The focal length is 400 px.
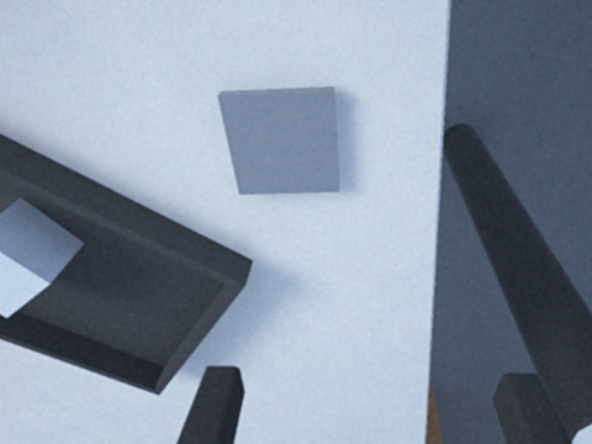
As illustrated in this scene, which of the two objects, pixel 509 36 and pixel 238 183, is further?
pixel 509 36

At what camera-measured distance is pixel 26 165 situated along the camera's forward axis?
0.268m

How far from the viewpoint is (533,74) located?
0.848 metres

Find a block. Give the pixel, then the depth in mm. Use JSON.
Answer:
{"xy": [10, 258], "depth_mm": 274}

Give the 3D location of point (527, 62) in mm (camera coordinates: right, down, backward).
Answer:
(503, -347, -835)

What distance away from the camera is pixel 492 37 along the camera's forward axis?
0.817 m

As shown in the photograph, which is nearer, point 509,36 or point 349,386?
point 349,386

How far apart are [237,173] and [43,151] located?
128 mm

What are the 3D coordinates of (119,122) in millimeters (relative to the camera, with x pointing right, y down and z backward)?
(-108, -61, -261)

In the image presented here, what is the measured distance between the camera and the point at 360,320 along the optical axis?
1.130 ft

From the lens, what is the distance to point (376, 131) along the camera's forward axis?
244mm

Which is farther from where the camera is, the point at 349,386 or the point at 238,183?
the point at 349,386

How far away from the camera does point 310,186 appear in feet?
0.861

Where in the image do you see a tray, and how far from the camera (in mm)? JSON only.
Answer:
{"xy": [109, 279], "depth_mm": 340}

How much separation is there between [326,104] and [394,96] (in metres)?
0.040

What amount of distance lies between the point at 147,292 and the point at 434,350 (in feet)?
4.318

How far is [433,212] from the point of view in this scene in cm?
27.3

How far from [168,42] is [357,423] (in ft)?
1.349

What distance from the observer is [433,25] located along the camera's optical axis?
0.206 metres

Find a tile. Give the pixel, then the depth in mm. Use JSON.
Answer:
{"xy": [281, 139], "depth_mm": 245}
